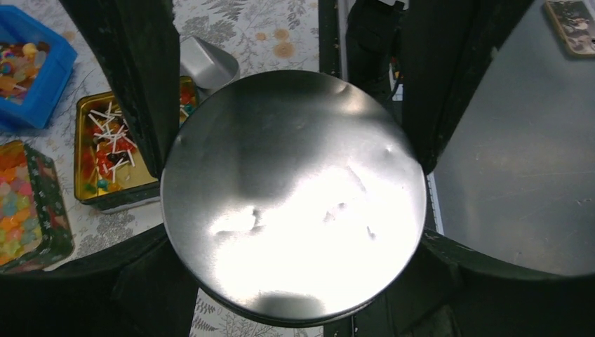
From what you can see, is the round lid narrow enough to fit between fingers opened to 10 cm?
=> Yep
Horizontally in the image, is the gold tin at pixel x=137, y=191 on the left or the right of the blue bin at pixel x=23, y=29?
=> Right
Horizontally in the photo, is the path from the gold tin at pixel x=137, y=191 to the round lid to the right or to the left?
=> Right
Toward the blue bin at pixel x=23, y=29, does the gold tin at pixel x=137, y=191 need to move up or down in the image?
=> Up
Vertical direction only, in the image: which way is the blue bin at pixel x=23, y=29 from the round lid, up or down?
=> Up
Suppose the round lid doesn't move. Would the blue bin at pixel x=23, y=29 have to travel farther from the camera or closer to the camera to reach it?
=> Closer
